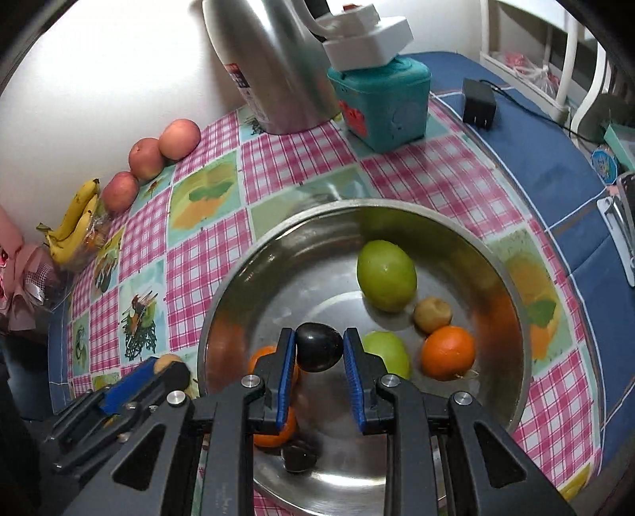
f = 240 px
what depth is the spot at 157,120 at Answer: The depth is 30.5 centimetres.
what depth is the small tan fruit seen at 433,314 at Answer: The depth is 14.2 centimetres.
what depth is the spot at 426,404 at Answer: The depth is 7.0 centimetres.
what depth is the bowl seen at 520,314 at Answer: The depth is 11.3 centimetres.
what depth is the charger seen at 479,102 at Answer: The depth is 17.2 centimetres.
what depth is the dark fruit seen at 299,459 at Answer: The depth is 13.4 centimetres.
